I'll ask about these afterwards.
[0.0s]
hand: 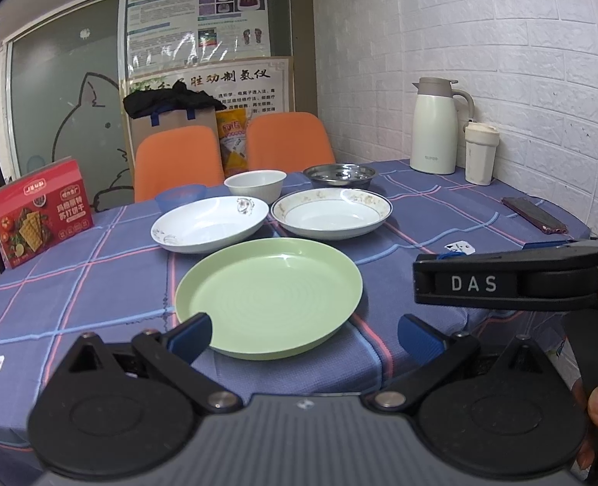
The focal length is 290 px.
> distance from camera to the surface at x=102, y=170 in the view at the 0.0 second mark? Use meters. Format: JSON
{"answer_m": 1.322}
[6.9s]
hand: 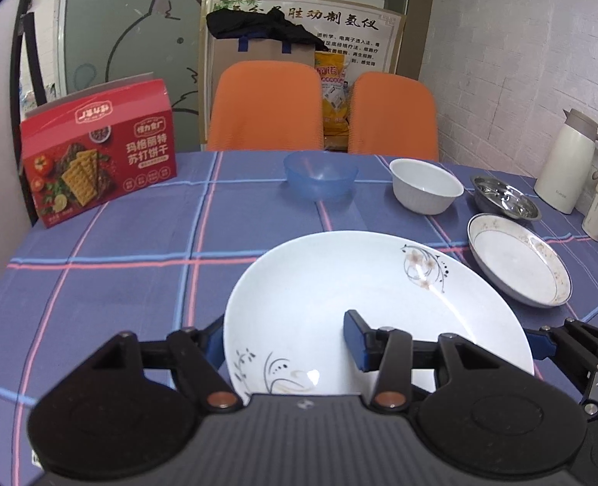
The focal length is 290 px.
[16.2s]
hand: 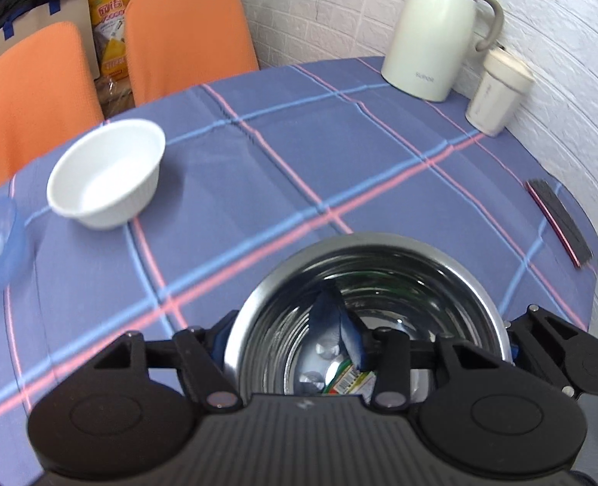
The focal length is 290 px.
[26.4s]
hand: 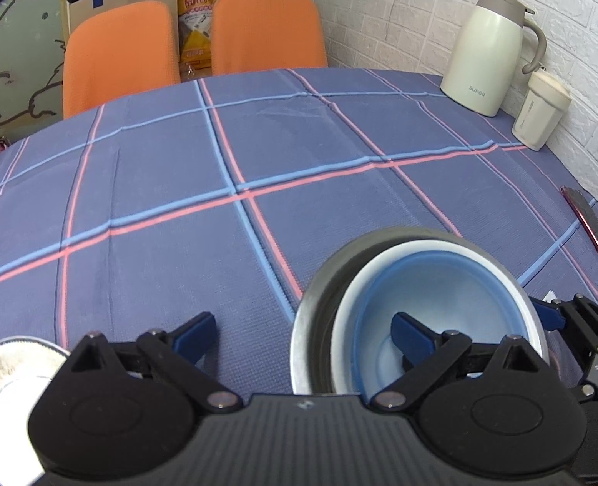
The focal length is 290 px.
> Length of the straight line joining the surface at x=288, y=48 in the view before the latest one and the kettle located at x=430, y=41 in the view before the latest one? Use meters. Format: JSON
{"answer_m": 0.608}
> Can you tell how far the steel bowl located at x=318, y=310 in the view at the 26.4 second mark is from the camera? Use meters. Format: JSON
{"answer_m": 0.119}
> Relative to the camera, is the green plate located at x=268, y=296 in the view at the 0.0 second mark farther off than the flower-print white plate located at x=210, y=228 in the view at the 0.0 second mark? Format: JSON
{"answer": false}
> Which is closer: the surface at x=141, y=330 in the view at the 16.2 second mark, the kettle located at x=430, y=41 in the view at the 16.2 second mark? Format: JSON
{"answer": "surface at x=141, y=330 in the view at the 16.2 second mark"}
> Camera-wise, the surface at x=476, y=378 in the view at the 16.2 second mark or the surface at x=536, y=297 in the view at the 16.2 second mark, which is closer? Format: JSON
{"answer": "surface at x=476, y=378 in the view at the 16.2 second mark"}
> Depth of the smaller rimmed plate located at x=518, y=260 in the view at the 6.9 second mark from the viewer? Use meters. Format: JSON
{"answer_m": 0.312}
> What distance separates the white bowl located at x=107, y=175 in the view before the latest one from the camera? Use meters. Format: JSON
{"answer_m": 0.221}
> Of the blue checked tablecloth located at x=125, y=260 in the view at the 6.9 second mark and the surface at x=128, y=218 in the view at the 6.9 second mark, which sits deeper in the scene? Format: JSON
{"answer": "surface at x=128, y=218 in the view at the 6.9 second mark"}
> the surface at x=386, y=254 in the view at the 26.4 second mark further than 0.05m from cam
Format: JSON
{"answer": true}
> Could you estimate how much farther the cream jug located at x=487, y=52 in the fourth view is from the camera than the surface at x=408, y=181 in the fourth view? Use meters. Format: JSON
{"answer_m": 0.085}
